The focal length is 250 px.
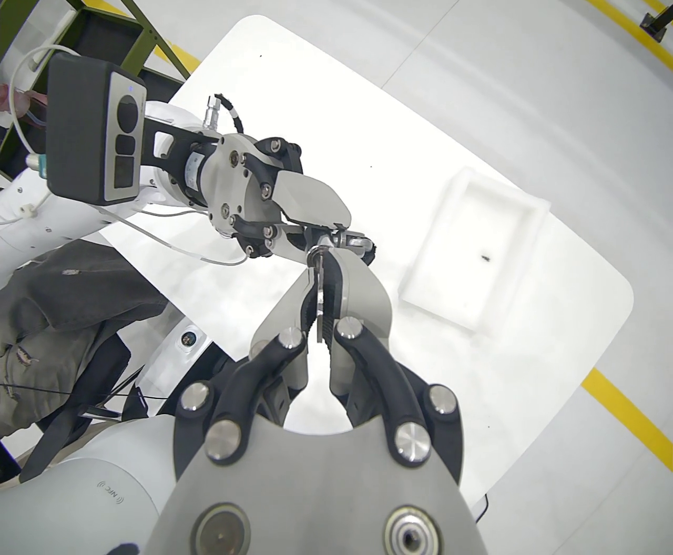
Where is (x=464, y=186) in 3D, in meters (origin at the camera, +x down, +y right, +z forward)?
(-0.140, 0.242, 0.419)

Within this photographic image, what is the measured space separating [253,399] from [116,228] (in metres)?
0.638

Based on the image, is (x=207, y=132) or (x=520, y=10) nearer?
(x=207, y=132)

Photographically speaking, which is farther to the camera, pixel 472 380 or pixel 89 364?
pixel 89 364

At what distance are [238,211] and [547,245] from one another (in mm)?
541

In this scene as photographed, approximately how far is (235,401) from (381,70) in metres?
1.441

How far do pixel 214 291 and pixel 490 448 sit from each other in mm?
604

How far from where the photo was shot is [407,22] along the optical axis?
1.112 meters

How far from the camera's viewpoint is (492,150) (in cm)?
105.2

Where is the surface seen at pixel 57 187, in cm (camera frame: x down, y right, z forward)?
(-4.1, -13.5, 12.1)

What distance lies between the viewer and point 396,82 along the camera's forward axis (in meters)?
1.104

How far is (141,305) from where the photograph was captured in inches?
28.40

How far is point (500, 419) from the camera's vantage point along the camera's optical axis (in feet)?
1.424

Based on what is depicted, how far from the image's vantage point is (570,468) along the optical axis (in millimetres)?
971

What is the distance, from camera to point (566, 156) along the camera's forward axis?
101.8 cm

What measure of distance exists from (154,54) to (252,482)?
5.864 feet

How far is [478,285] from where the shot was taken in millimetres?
439

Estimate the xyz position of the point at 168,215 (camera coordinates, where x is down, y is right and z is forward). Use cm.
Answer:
(-10.6, -31.2, 50.5)

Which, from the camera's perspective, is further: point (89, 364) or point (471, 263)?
point (89, 364)

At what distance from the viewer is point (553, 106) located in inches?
40.61

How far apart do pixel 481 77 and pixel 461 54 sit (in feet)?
0.474

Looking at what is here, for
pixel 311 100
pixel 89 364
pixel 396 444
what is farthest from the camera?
pixel 89 364

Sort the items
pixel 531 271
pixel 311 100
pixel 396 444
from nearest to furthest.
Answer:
pixel 396 444 < pixel 531 271 < pixel 311 100
